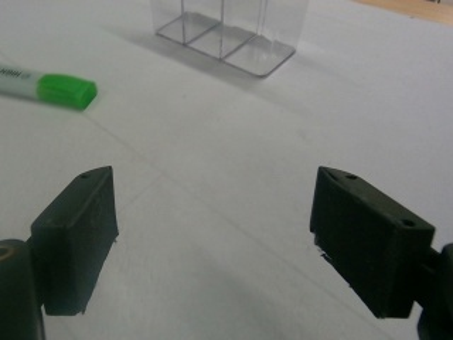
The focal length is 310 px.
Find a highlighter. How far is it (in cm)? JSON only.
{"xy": [62, 89], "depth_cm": 23.0}
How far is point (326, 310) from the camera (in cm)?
14.1
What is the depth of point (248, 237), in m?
0.166
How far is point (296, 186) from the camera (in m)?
0.185
